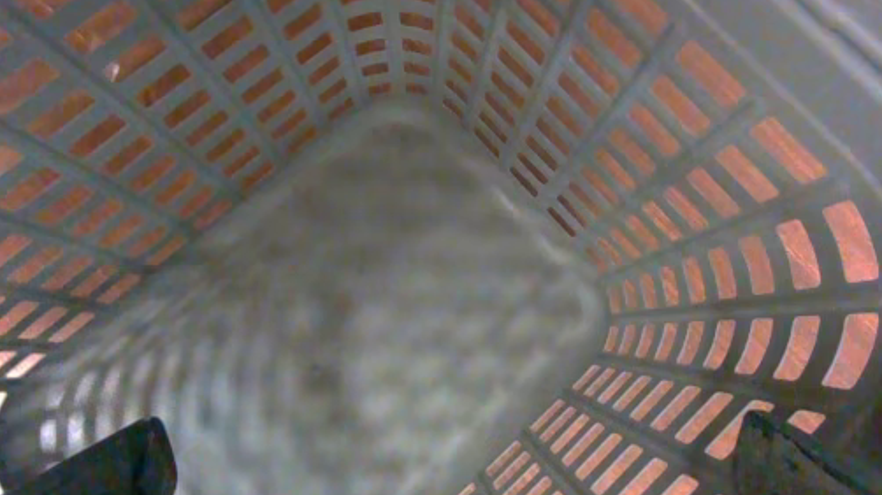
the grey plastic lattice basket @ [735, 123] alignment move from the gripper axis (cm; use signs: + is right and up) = (9.3, 2.5)
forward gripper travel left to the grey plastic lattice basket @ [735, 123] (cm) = 11.8
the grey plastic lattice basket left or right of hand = right
